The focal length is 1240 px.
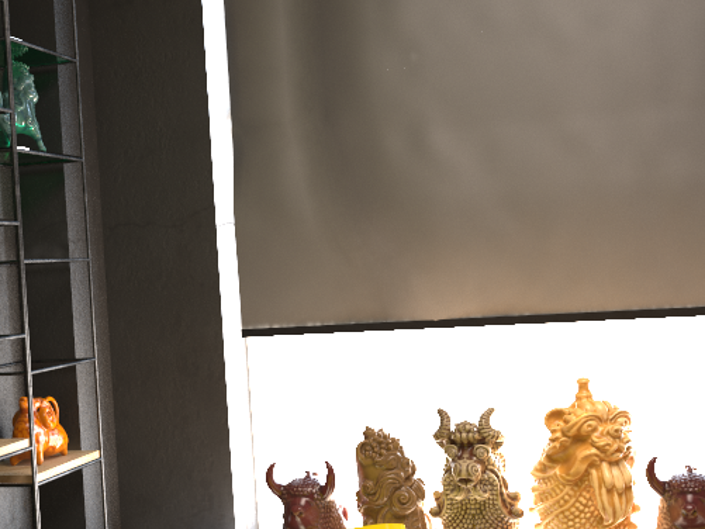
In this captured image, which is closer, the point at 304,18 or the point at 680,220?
the point at 680,220

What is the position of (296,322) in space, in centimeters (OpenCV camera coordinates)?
(-20, 20, 433)

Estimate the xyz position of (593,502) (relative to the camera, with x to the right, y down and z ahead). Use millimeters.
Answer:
(651, 649, 3466)

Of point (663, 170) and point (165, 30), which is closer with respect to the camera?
point (663, 170)

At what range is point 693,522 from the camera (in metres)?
3.38

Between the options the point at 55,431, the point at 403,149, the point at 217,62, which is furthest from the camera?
the point at 217,62

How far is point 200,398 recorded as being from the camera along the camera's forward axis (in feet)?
14.5

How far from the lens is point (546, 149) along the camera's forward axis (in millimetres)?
4146

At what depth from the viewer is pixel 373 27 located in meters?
4.23

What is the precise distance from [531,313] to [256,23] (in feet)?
4.52

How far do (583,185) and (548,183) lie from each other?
0.37ft

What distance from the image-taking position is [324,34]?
4.28 m

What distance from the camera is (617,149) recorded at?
4.10 metres

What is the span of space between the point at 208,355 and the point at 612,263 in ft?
4.64

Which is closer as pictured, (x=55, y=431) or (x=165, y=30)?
(x=55, y=431)

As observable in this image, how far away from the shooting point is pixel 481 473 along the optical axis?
11.7 ft

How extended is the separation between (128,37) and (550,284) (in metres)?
1.73

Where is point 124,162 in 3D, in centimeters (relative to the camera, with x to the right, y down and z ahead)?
(-83, -37, 446)

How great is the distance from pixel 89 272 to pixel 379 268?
3.23ft

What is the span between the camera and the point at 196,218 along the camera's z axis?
4403 mm

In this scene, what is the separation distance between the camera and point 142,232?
4447mm

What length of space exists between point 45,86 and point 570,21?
1.77 m

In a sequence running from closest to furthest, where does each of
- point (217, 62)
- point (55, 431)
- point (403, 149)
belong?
point (55, 431), point (403, 149), point (217, 62)
